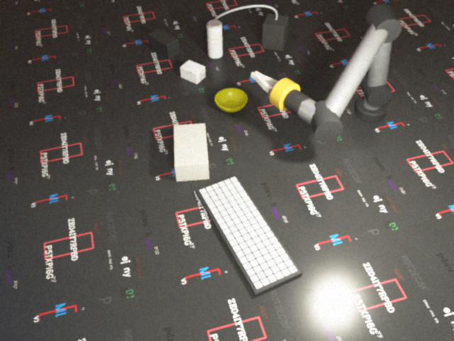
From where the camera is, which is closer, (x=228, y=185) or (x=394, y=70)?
(x=228, y=185)

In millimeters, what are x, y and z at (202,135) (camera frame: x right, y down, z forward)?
(-72, -103, 1454)

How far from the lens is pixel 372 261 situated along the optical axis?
123.8 centimetres

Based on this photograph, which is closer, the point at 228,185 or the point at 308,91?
the point at 228,185

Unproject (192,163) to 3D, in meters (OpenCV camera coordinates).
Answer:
(-0.096, -0.019, 1.378)

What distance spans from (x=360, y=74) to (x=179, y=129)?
53.5 centimetres

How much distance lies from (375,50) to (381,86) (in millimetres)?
190

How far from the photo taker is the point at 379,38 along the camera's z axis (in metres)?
1.328

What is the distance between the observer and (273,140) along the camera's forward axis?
1531mm

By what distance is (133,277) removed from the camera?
1217 mm

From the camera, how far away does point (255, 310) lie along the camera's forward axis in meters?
1.153

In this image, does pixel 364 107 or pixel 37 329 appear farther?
pixel 364 107

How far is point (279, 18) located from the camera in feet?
5.928

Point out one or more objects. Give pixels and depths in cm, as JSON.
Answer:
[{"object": "bowl", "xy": [230, 99], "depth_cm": 165.6}]

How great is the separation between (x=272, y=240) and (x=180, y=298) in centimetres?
27.2

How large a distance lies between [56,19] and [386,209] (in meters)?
1.498

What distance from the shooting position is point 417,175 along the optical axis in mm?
1427

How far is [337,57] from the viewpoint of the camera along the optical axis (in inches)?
71.41
